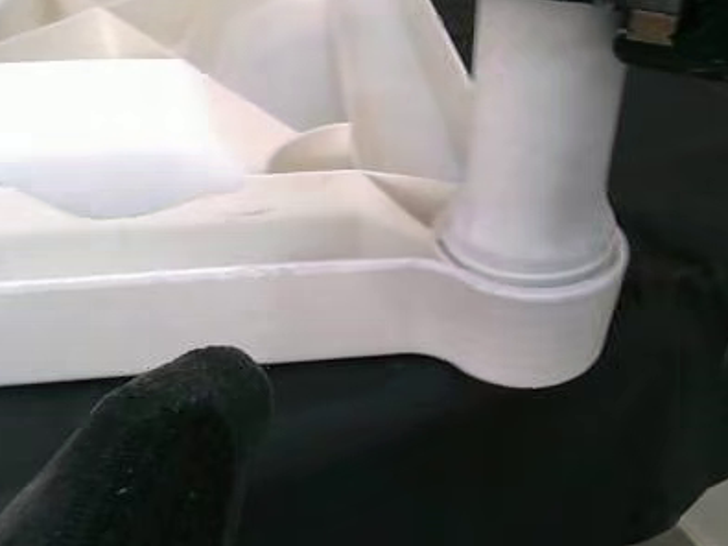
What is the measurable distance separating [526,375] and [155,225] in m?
0.125

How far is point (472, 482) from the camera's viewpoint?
0.270 m

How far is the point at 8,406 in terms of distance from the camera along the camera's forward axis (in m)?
0.225

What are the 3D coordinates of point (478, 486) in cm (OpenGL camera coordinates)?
(4.2, -7.8, -27.2)

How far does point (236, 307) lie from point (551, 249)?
9.7 centimetres

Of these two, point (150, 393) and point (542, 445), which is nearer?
point (150, 393)

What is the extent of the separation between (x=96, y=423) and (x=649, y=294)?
21.9 centimetres

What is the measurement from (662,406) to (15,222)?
0.754 feet

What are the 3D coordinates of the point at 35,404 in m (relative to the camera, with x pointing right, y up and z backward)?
(-0.094, -0.038, -0.227)

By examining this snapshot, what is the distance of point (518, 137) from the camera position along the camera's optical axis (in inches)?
8.02

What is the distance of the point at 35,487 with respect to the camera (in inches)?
2.73

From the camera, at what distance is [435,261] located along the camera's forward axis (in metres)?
0.237

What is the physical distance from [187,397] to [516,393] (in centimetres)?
18.9

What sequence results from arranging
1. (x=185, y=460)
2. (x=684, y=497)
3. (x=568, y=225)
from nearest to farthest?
(x=185, y=460) < (x=568, y=225) < (x=684, y=497)

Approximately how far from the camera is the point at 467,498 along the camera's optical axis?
0.898 ft

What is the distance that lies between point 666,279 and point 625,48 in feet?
0.420

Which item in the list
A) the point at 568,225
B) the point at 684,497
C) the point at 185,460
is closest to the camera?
the point at 185,460

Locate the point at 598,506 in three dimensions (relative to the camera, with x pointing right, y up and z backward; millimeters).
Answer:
(95, -96, -297)

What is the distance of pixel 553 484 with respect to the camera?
0.283 metres

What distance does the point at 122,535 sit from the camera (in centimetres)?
6.6

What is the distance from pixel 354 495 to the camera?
0.257m

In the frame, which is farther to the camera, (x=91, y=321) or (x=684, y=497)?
(x=684, y=497)

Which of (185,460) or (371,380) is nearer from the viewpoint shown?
(185,460)
